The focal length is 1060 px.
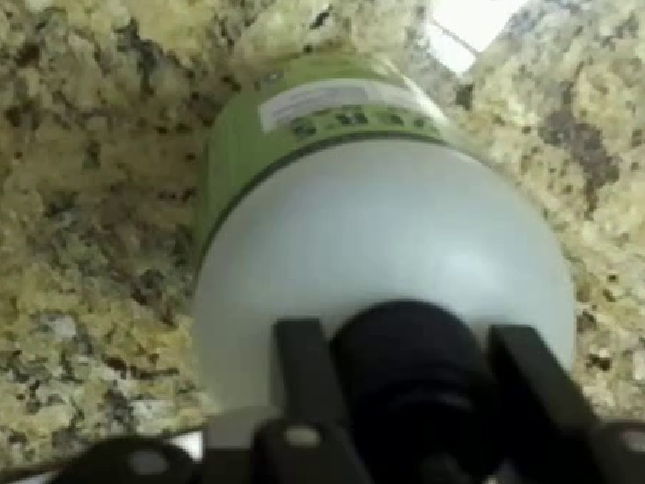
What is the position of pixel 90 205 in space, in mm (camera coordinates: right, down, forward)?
(-64, -10, 288)

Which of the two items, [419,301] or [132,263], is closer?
[419,301]

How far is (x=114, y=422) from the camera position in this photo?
0.312 meters

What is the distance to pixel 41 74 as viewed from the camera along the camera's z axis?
27.5 centimetres

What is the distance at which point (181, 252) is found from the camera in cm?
29.6

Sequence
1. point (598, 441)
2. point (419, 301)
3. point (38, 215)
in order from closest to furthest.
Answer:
point (598, 441), point (419, 301), point (38, 215)

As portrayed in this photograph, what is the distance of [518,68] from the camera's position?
29.1 cm

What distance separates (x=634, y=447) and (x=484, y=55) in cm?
17.6

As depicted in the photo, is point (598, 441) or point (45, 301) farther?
point (45, 301)

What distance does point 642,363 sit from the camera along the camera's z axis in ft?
1.078

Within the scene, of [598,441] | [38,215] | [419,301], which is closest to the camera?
[598,441]

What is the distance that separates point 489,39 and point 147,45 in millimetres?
90

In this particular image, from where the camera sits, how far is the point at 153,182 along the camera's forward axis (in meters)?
0.288

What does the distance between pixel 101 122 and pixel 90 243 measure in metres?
0.035

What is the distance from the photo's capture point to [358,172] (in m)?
0.175

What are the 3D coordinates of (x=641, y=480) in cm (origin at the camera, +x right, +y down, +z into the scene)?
(3.5, 2.7, 12.2)

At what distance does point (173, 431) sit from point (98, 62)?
0.370ft

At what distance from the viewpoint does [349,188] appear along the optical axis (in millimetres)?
173

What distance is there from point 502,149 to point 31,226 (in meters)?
0.132

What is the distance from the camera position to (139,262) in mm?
296

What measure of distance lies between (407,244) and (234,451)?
0.052 m

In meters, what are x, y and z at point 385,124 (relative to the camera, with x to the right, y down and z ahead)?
(0.011, -0.021, 0.191)
